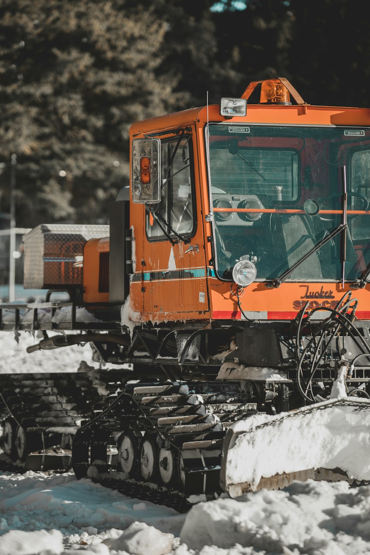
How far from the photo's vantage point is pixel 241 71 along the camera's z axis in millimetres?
71625

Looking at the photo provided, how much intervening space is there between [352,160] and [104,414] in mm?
3290

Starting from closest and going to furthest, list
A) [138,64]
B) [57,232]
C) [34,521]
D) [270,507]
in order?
[270,507] < [34,521] < [57,232] < [138,64]

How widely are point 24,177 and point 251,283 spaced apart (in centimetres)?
4511

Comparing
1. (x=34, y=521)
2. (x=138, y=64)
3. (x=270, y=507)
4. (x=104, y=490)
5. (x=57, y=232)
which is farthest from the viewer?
(x=138, y=64)

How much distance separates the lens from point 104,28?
198ft

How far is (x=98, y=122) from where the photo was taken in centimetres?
5997

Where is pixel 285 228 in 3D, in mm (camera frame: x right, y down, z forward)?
(894, -433, 14680)

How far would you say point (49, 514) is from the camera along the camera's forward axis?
12219 millimetres

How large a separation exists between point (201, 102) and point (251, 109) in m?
52.4

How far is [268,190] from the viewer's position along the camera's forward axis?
14.7m

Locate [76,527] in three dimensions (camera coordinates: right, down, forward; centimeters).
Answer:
(-76, 176, 1157)

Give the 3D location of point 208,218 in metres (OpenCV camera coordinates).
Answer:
(0.20, -0.51, 14.32)

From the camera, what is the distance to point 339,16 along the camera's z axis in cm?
6787

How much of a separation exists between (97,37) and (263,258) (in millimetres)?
45613

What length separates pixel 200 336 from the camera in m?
15.0

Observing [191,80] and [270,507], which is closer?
[270,507]

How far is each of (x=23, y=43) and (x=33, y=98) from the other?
7.40 ft

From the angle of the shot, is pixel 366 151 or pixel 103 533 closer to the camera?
pixel 103 533

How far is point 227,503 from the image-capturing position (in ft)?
31.7

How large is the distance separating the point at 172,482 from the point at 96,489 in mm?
1339

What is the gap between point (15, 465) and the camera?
18.0 metres

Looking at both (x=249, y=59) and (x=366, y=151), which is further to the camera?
(x=249, y=59)
